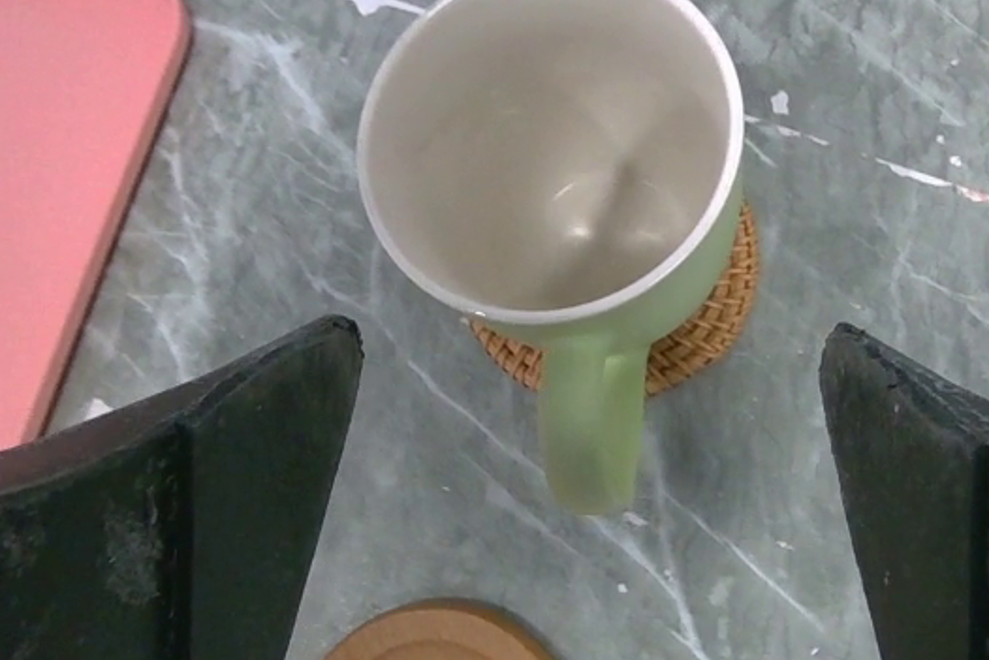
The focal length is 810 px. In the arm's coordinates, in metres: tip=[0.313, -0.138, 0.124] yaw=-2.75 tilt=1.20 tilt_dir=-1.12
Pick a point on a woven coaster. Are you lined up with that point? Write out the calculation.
Woven coaster: at (689, 350)
Spot straight below the gripper: (602, 350)
Offset right in the image ≈ 0.011 m
Offset up in the image ≈ 0.015 m
Image right, in the arm's axes = (cos(yaw), sin(yaw)) = (cos(-2.75), sin(-2.75)) = (-0.924, -0.382)
Image up, in the arm's axes = (-sin(yaw), cos(yaw)) = (0.382, -0.924)
Move = offset right × image right + offset up × image up = 0.011 × (-0.924, -0.382) + 0.015 × (0.382, -0.924) = (-0.004, -0.018) m
Goal = tip + move = (0.313, -0.138) + (-0.004, -0.018) = (0.309, -0.156) m
Length of the move = √((-0.004)² + (-0.018)²) = 0.018 m
Lined up (within 0.02 m)? 0.018 < 0.02, so yes
